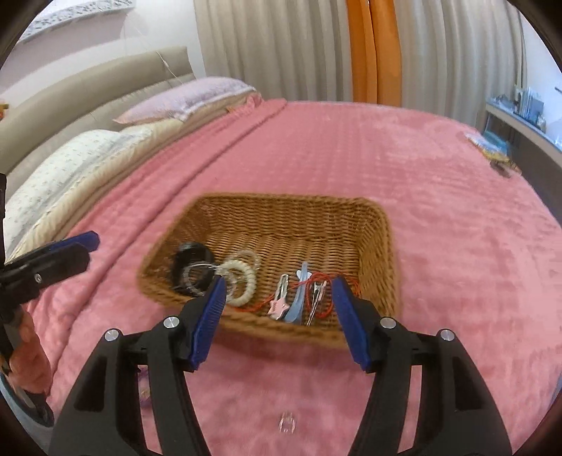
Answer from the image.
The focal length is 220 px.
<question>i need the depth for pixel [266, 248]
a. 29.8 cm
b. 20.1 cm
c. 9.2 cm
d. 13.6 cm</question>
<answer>a</answer>
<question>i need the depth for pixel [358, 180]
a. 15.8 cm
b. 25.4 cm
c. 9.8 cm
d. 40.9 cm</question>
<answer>d</answer>
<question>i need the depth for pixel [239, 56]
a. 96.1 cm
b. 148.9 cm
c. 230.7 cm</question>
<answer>b</answer>
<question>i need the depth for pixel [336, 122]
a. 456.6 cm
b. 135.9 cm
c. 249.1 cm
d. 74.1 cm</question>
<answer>d</answer>
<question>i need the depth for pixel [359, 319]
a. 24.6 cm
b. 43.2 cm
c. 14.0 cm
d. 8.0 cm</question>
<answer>d</answer>
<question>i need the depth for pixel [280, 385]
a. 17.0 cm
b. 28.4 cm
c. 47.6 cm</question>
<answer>a</answer>
